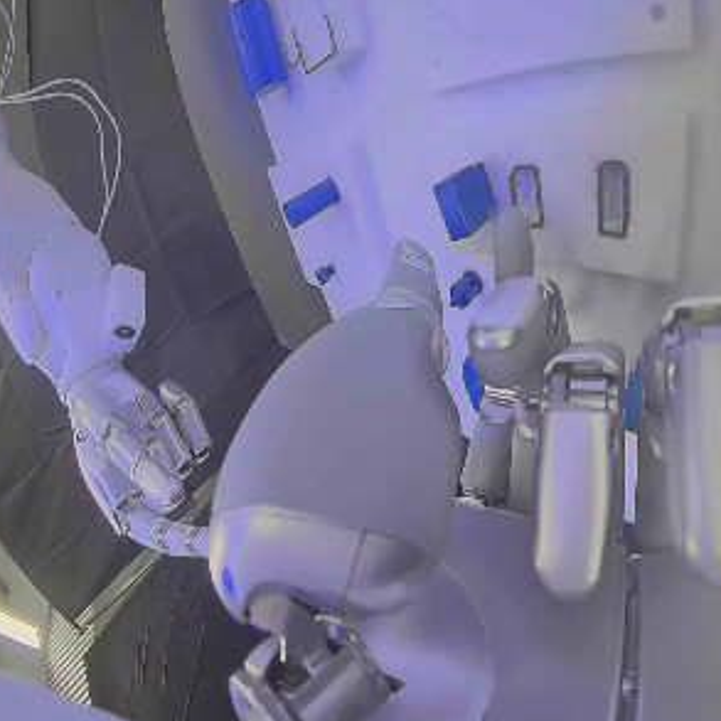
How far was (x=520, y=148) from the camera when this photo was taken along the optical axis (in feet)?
0.357

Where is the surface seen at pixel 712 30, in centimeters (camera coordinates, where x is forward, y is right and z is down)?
(3.6, 9.4, -7.5)

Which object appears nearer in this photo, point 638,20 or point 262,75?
point 638,20

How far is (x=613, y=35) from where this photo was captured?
5.9cm

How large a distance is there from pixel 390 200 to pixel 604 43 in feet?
0.486

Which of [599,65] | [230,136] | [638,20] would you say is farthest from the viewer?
[230,136]

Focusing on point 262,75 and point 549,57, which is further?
point 262,75

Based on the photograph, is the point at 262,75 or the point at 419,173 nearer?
the point at 419,173

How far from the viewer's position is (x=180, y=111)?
0.836m

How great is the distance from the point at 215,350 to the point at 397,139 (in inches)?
45.26

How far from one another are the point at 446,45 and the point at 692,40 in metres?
0.094

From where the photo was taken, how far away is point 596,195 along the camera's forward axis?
3.60 inches

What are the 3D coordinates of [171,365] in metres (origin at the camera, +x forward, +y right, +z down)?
(1.083, -0.655, 0.025)

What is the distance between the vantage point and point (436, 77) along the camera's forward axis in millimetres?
120

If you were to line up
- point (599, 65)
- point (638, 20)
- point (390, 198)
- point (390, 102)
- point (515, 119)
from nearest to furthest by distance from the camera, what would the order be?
point (638, 20) < point (599, 65) < point (515, 119) < point (390, 102) < point (390, 198)

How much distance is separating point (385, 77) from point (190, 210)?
100.8 cm

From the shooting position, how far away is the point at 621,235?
9.0 centimetres

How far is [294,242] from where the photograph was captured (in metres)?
0.331

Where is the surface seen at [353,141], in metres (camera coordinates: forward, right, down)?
(0.194, -0.009, -0.110)

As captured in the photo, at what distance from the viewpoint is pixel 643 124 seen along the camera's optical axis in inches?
2.59

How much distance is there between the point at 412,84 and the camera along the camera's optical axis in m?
0.139

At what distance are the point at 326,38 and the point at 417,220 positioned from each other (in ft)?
0.325

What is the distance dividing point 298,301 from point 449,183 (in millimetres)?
404
